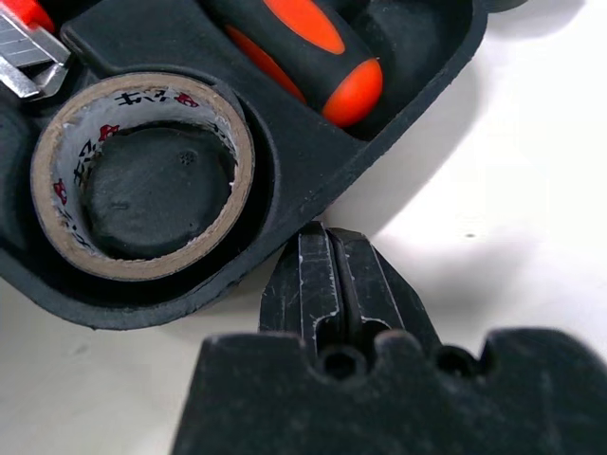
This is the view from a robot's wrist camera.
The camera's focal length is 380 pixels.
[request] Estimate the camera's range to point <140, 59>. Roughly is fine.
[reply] 10 centimetres from the camera.
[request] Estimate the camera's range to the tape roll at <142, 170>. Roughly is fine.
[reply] 11 centimetres from the camera.
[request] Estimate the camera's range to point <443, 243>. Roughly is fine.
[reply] 11 centimetres from the camera.
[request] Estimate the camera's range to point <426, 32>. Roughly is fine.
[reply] 12 centimetres from the camera.
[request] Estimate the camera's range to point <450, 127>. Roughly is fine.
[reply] 12 centimetres from the camera.
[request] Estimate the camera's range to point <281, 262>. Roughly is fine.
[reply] 9 centimetres from the camera.
